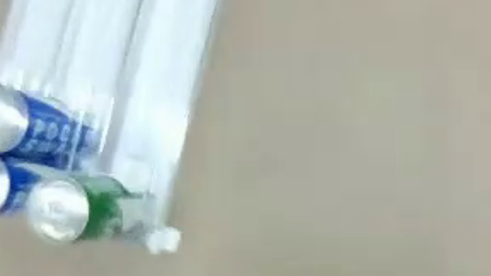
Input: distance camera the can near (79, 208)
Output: 0.434 meters.
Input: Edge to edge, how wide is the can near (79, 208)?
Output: 0.046 meters.
